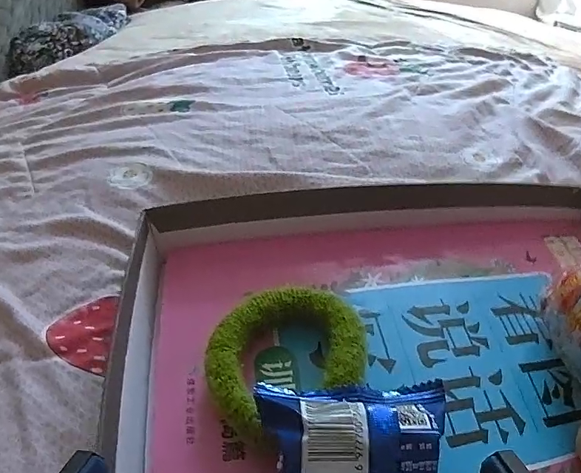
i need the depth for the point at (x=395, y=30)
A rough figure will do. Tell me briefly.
83 cm or so.
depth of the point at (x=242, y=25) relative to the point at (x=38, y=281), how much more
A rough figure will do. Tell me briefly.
Just about 64 cm.
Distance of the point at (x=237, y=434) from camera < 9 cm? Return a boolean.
false
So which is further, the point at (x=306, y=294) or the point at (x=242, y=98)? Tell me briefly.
The point at (x=242, y=98) is further.
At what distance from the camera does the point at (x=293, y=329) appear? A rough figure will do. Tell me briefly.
Looks like 22 cm.
